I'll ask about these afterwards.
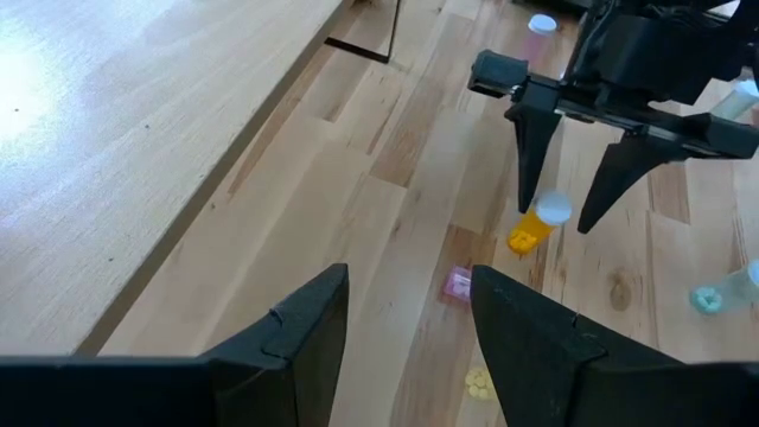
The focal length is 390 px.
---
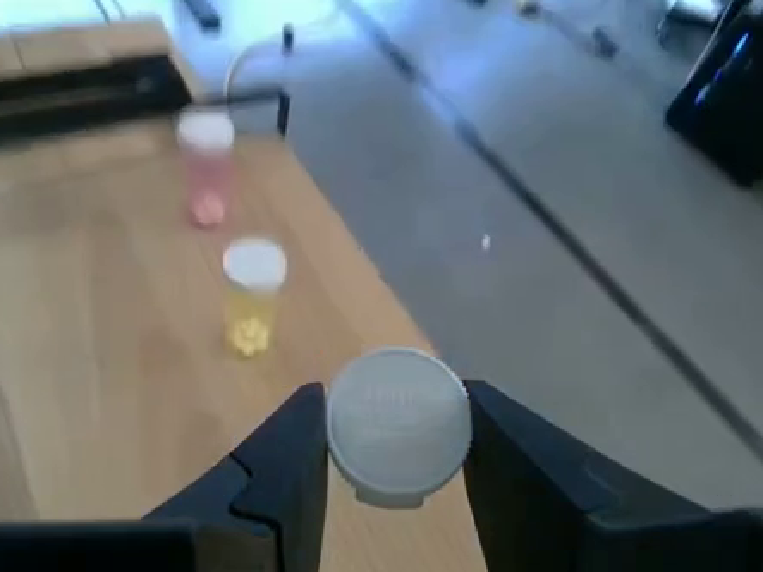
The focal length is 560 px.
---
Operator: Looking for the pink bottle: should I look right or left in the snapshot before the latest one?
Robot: right
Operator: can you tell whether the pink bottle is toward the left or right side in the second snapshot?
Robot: left
